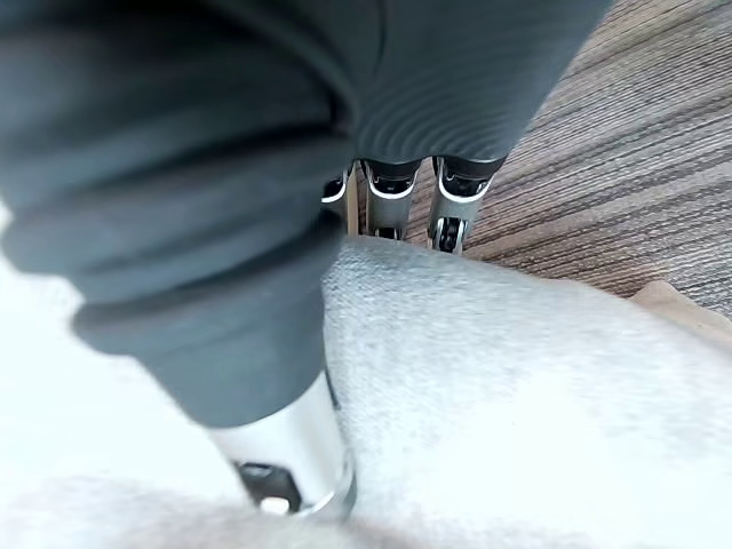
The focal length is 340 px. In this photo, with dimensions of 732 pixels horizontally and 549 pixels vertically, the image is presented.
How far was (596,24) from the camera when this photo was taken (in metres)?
0.061

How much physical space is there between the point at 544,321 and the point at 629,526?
0.053 m

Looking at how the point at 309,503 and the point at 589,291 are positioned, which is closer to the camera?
the point at 309,503

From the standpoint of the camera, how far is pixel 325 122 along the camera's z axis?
56 mm

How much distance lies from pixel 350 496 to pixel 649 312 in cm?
10.4

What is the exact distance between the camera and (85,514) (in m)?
0.087

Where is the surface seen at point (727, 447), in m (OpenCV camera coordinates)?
(0.093, 0.040, 0.084)

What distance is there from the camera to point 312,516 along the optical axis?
0.083m

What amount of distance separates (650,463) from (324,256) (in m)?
0.097

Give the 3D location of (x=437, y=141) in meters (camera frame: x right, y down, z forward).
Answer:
(0.020, -0.036, 0.084)

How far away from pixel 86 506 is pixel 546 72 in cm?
14.8

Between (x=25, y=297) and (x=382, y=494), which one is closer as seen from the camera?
(x=382, y=494)

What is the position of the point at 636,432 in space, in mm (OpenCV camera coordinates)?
(73, 37, 90)

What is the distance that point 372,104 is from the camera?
0.226ft

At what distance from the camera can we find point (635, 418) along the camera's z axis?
0.091 meters

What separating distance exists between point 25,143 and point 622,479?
0.439 feet

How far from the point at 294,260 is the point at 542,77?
0.062m

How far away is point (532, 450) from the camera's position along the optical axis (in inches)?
3.61

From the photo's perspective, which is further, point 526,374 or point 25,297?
point 25,297

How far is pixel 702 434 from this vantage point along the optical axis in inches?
3.41

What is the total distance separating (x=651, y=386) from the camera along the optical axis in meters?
0.093

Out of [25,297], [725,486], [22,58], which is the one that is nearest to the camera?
[22,58]

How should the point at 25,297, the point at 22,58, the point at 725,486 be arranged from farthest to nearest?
the point at 25,297 → the point at 725,486 → the point at 22,58
